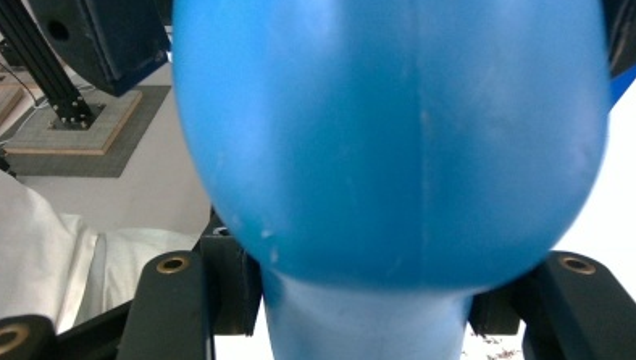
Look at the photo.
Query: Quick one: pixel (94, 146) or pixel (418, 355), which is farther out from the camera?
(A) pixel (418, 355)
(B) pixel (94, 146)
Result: B
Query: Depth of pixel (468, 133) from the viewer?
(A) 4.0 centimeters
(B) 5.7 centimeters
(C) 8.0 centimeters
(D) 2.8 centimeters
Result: A
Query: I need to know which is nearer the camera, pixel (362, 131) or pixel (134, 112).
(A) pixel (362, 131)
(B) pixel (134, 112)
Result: A
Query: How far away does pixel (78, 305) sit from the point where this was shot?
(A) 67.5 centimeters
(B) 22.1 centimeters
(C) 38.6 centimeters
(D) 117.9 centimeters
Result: C
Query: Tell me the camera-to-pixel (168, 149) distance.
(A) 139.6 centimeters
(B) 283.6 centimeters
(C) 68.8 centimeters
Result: A
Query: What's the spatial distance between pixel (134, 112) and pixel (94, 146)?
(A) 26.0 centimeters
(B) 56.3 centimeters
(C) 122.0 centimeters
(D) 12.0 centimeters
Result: A
